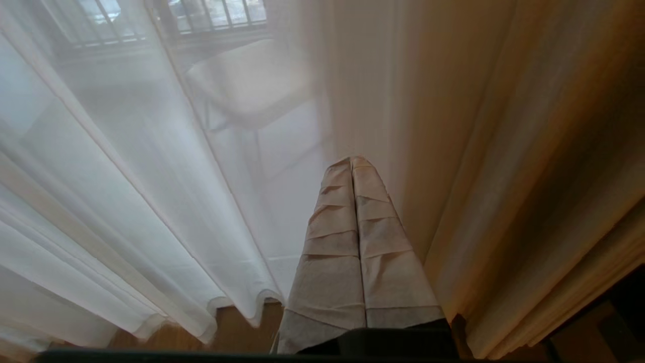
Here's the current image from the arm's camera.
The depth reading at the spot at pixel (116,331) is 113.1 centimetres.
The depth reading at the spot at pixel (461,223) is 65.6 centimetres.
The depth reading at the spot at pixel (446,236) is 69.7 centimetres.
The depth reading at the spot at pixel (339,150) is 59.1 centimetres.
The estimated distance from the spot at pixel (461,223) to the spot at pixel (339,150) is 29.3 centimetres.
